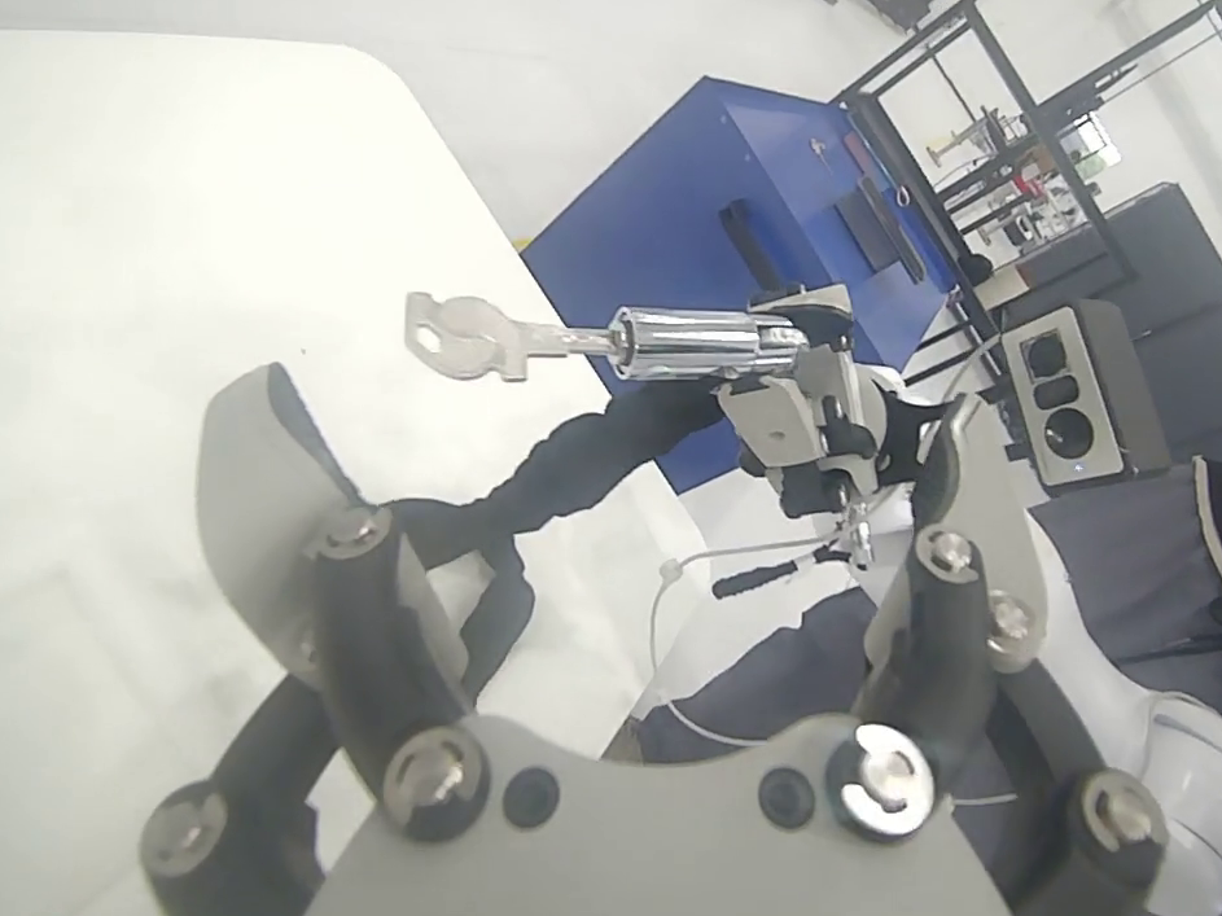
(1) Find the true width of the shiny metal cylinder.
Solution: 0.6 inches.
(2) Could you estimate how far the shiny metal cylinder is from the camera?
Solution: 5.9 inches.
